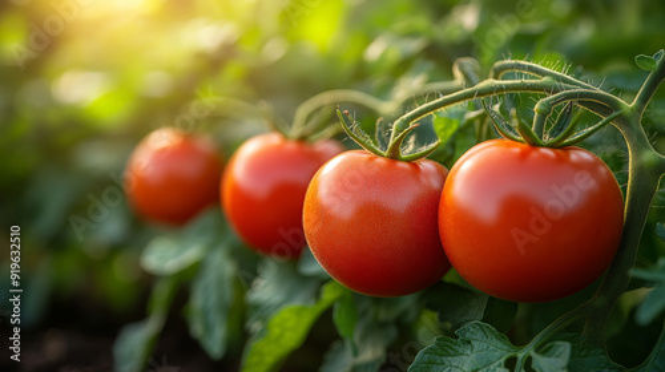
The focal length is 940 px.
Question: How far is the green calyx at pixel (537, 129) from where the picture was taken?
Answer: Looks like 0.370m.

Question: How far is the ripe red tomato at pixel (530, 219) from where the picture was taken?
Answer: Looks like 0.353m.

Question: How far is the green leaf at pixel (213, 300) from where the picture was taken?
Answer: Looks like 0.552m.

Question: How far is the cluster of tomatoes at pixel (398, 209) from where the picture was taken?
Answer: Looks like 0.380m.

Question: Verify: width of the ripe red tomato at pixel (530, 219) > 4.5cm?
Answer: Yep

